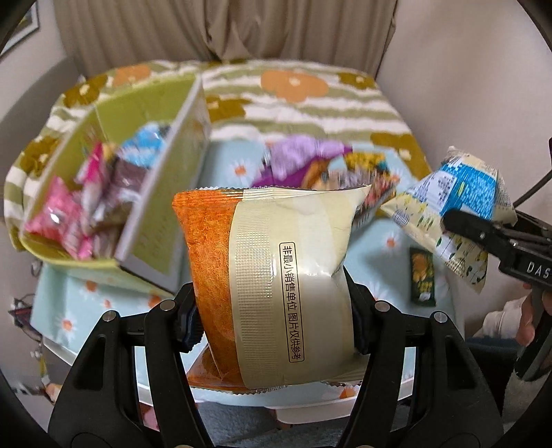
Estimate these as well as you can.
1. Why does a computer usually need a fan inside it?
A fan moves hot air away so the parts don't overheat.
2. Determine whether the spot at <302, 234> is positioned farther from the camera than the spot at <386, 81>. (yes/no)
no
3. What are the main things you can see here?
Snack bags, a box, a table, gripper arms, curtains
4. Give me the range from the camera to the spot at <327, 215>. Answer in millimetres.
96 millimeters
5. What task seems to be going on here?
Snack bags seem to be getting picked up from the table and sorted into a box.
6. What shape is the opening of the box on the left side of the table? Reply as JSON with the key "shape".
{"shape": "rectangular"}
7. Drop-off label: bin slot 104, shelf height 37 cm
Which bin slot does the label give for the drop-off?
The label gives bin slot 104.
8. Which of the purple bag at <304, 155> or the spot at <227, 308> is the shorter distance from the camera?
the spot at <227, 308>
